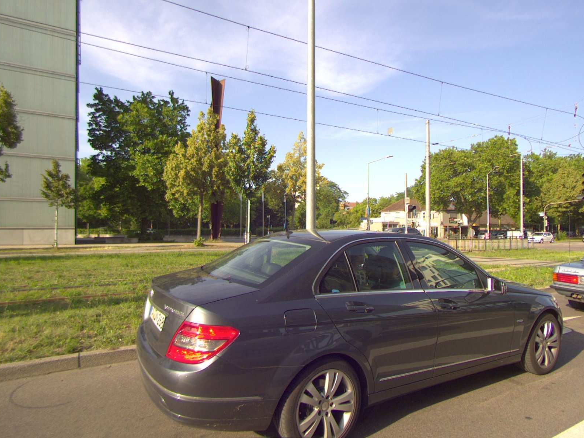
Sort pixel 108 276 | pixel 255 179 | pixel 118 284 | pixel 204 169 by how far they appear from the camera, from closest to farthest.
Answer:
1. pixel 118 284
2. pixel 108 276
3. pixel 255 179
4. pixel 204 169

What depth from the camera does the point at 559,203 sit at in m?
56.0

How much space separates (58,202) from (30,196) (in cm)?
581

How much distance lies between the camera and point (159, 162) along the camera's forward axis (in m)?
35.7

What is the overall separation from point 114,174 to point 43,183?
989 cm

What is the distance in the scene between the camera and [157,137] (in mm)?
35361

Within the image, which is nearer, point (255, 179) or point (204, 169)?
point (255, 179)

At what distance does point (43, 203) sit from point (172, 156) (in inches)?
468

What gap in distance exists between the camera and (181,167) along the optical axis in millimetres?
27924

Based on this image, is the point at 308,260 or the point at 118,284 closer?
the point at 308,260

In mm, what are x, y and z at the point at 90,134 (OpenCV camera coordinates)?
(-20251, -8153, 35739)

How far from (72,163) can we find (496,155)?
57.3m

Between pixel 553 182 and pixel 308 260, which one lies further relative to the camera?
pixel 553 182

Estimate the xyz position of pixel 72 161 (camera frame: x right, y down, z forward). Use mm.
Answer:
(-19698, -4979, 31836)

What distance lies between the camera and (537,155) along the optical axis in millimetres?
75919

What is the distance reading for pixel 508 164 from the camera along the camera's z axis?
57.2 meters

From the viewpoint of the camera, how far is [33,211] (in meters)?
30.2

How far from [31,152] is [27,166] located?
1164 millimetres

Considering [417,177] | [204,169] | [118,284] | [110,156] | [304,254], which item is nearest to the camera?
[304,254]

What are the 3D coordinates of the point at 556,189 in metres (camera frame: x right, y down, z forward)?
(40.48, -4.33, 55.96)

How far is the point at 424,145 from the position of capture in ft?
86.6

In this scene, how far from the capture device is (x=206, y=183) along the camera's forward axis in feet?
104

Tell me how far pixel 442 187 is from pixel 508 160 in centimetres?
1012
